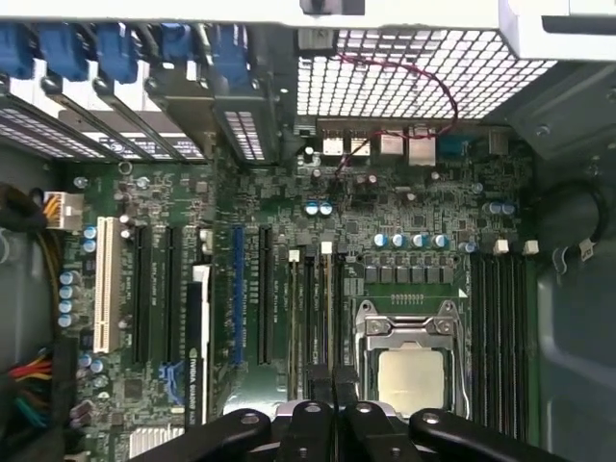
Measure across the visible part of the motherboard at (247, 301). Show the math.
True size ≈ 31.3 cm
Edges: (60, 311), (531, 286)
Size in the image = √((531 − 60)² + (311 − 286)²) = 472 px
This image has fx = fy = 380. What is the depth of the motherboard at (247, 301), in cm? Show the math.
Distance = focal length × true size ÷ size in the image = 380 × 31.3 ÷ 472 = 25.2 cm
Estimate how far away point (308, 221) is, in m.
0.259
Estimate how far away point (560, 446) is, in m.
0.241
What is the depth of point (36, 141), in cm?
20.7
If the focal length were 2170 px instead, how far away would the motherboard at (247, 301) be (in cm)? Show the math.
Distance = focal length × true size ÷ size in the image = 2170 × 31.3 ÷ 472 = 143.9 cm
